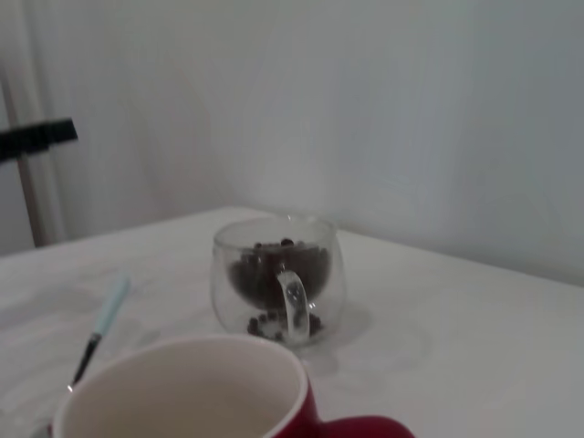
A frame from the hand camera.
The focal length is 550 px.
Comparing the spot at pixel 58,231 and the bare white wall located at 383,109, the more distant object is the spot at pixel 58,231.
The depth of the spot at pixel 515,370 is 13.8 in.
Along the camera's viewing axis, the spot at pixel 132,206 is 37.8 in out.
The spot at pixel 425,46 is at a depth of 20.2 in.
